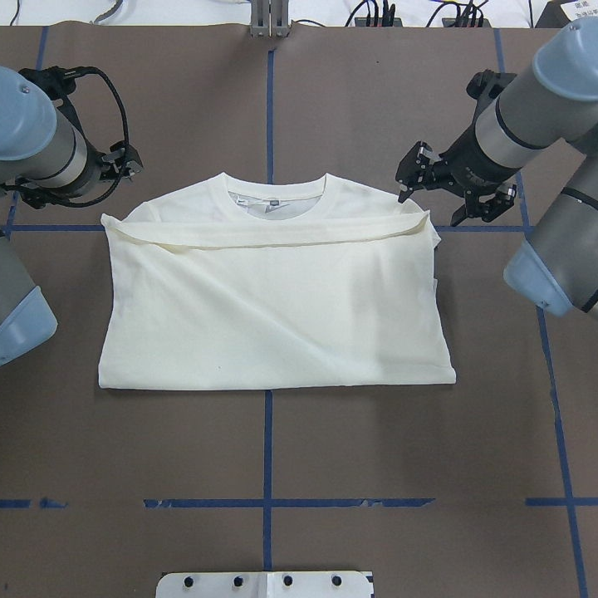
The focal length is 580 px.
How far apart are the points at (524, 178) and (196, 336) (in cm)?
57.9
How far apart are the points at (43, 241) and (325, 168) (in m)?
0.454
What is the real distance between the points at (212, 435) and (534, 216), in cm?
59.4
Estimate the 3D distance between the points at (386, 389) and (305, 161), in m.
0.389
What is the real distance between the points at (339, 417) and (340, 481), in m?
0.084
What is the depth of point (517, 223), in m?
0.903
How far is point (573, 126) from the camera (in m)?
0.545
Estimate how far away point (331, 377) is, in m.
0.790
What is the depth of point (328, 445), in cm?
78.6
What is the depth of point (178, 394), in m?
0.808
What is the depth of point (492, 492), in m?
0.764
